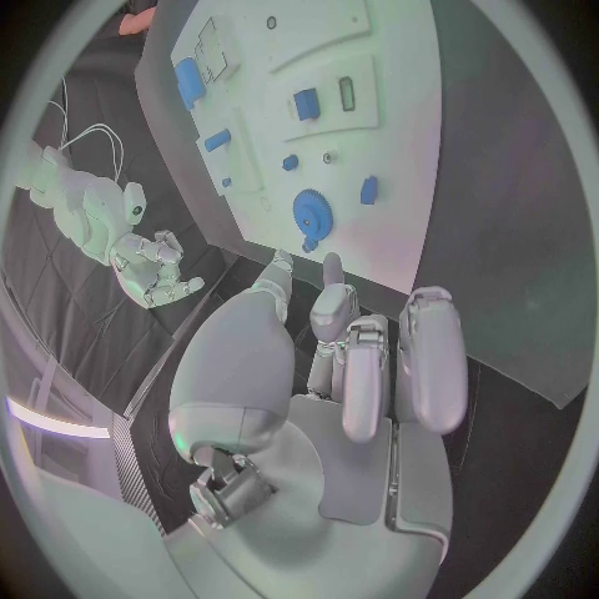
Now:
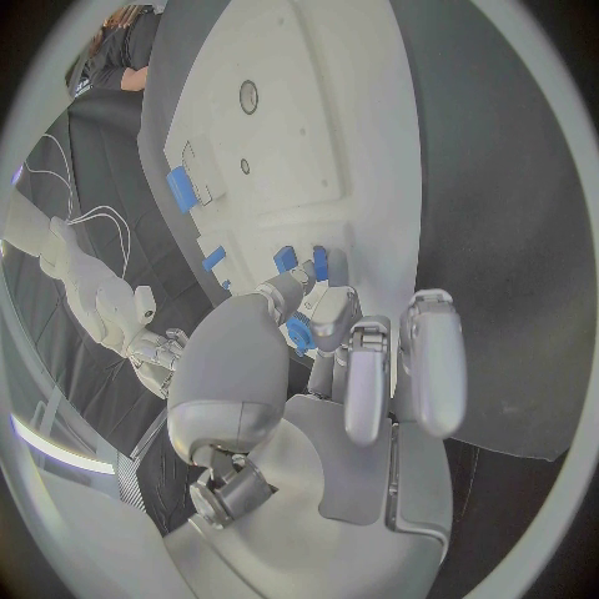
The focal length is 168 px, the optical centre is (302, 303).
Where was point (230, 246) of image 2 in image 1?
[237, 127]
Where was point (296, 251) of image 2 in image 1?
[318, 94]
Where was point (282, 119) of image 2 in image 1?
out of view
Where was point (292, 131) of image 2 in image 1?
out of view
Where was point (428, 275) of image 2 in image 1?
[453, 110]
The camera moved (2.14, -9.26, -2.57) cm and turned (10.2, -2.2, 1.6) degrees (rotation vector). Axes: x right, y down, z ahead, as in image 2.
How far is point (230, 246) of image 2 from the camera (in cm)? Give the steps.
Match in image 1: (237, 127)
Lens distortion: too large to triangulate
Depth by eye ≈ 23.2 cm
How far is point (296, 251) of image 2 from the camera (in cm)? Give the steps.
Match in image 1: (318, 94)
Lens distortion: too large to triangulate
Depth by eye ≈ 15.9 cm
